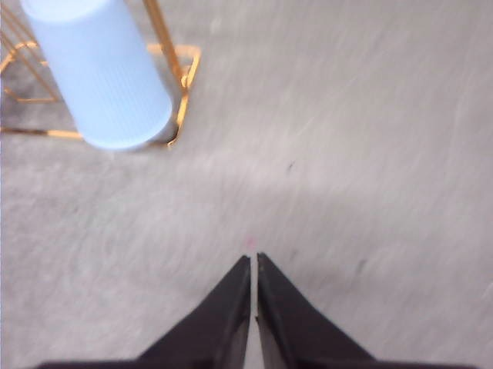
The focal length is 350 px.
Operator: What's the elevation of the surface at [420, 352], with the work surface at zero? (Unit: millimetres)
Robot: 0 mm.
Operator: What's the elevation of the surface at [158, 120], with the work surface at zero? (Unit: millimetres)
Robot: 50 mm.
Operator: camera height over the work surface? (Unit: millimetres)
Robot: 276 mm.
